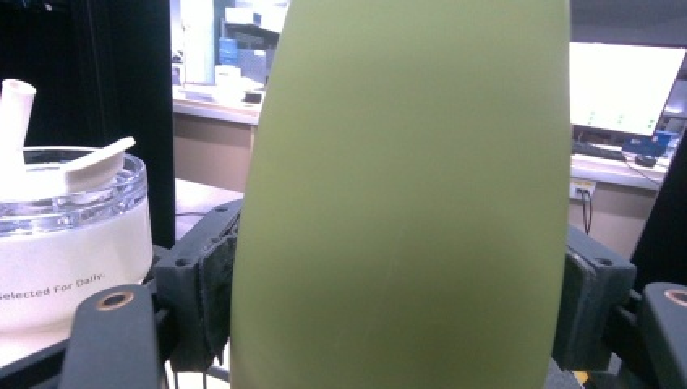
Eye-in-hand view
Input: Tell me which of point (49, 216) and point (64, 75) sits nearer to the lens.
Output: point (49, 216)
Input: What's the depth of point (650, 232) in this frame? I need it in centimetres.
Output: 103.2
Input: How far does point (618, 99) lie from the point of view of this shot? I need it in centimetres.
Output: 149.0
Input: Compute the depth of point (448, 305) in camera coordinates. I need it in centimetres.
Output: 5.5
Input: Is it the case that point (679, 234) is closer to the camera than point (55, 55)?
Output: Yes
